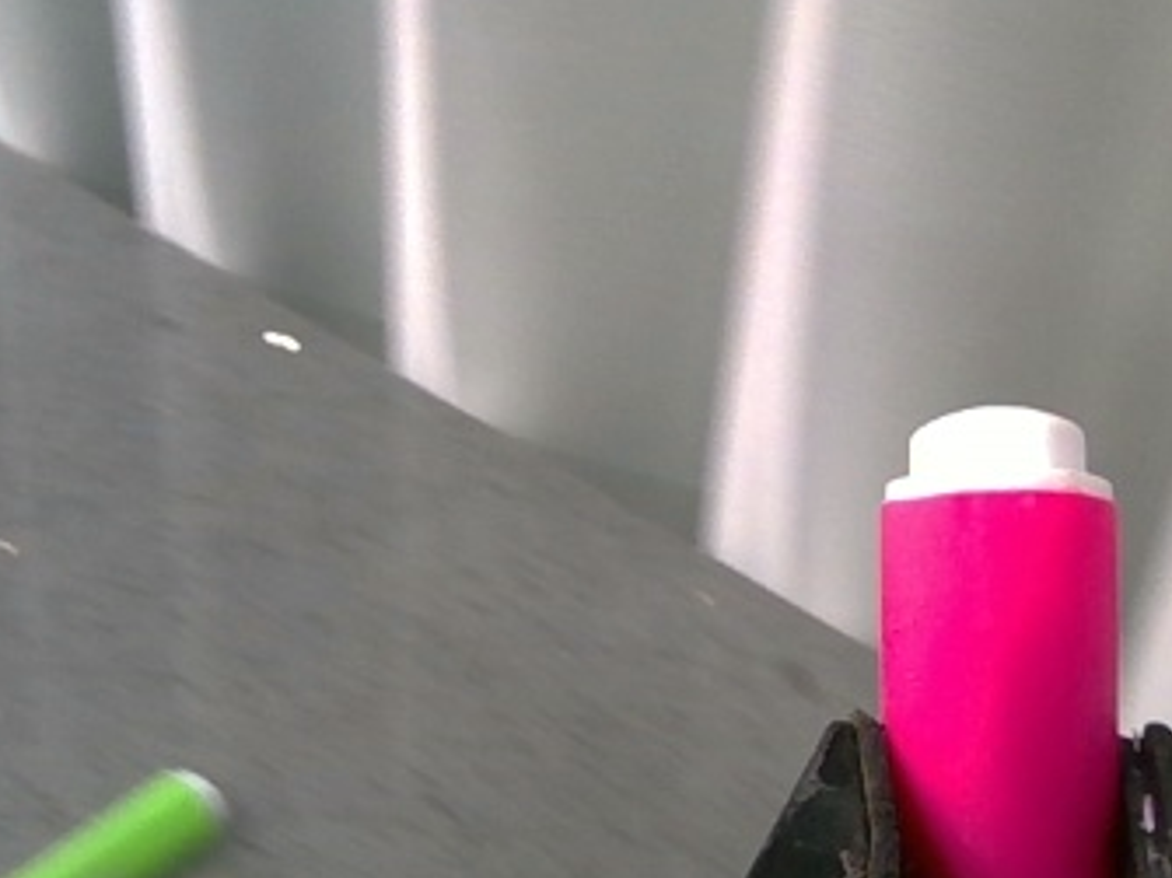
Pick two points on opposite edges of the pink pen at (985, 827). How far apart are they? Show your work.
True span ≈ 1.1 cm
Opposite edges: (904, 827), (1114, 827)
Span in pixels = 1114 - 904 = 210 px
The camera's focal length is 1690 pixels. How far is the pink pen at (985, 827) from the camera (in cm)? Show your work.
Depth = focal length * true span / span in pixels = 1690 * 1.1 / 210 = 8.9 cm
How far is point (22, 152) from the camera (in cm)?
62.5
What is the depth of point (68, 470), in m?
0.501
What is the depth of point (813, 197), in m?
0.407
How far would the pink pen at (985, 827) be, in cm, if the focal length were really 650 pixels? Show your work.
Depth = focal length * true span / span in pixels = 650 * 1.1 / 210 = 3.4 cm
